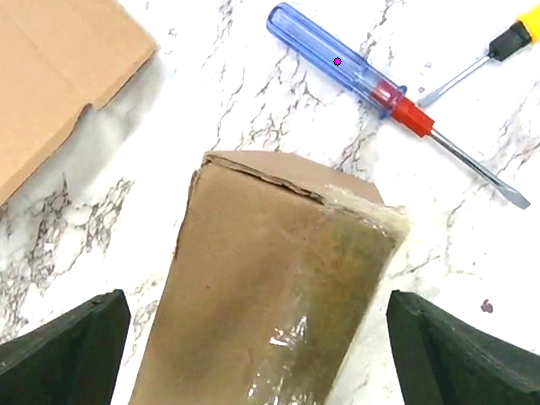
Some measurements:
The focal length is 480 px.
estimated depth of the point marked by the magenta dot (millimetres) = 284
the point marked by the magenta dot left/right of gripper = right
